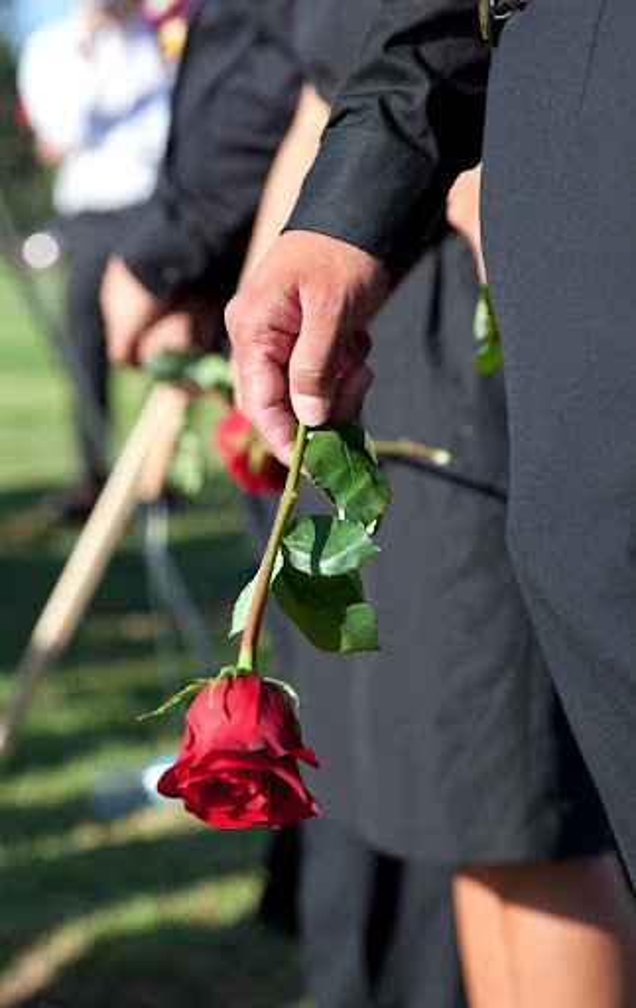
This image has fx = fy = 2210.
Q: how far away is the black skirt at (x=444, y=621) from the camera in this shot
A: Approximately 178 cm
